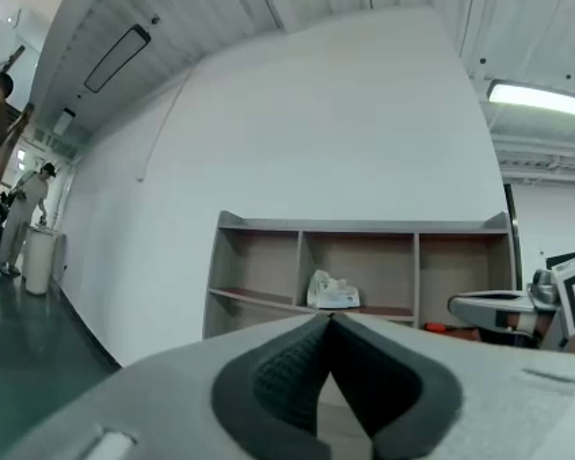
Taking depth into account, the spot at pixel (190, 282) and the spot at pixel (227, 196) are 421 millimeters apart.
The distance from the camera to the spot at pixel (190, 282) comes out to 906 millimeters.
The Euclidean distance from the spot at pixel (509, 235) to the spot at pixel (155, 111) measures 2415 millimeters.
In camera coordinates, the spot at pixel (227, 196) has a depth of 919 millimeters.
